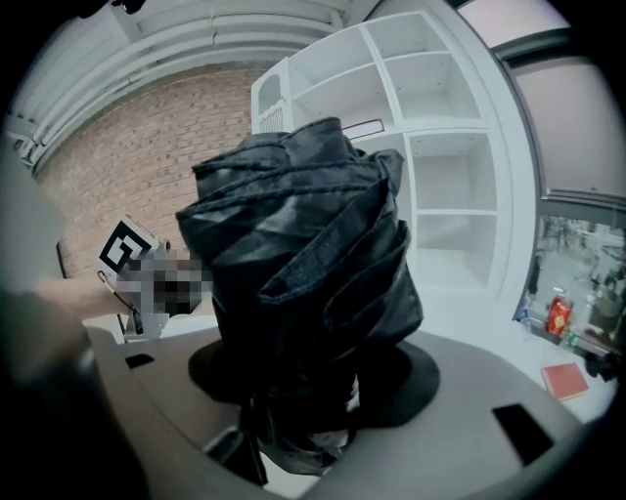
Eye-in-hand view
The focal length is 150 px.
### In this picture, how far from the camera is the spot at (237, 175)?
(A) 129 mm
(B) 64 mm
B

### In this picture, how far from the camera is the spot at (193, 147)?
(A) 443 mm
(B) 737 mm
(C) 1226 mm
B

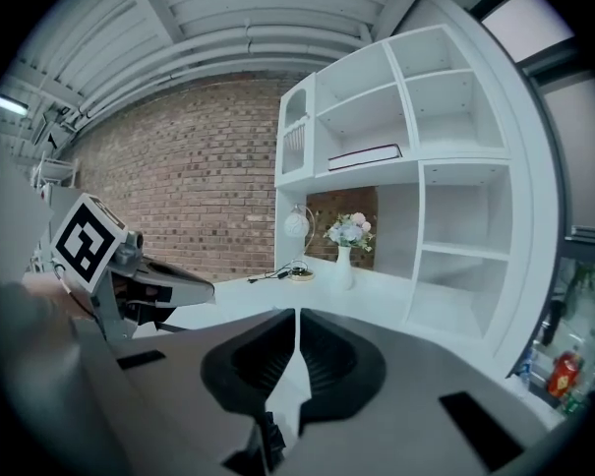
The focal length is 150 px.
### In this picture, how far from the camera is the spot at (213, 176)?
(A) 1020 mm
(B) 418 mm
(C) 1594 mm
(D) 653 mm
A

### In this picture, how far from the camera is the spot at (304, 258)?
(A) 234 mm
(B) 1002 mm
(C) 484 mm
B

